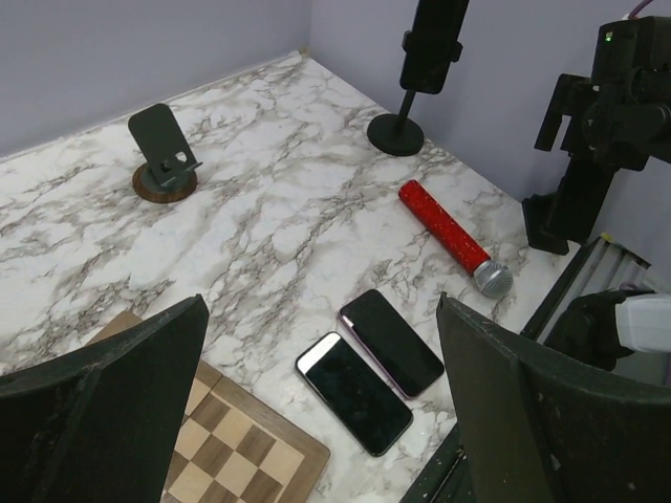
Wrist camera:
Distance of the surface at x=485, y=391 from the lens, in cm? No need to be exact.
I'd say 10 centimeters.
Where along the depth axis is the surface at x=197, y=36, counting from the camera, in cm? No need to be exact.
Roughly 73 centimeters.
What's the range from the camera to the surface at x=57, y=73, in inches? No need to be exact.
The camera is 23 inches from the surface at x=57, y=73.
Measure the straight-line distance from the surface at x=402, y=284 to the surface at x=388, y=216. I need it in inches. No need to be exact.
approx 5 inches
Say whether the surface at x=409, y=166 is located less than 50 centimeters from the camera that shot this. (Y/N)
N
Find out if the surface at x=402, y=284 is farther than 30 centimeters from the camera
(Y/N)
Y
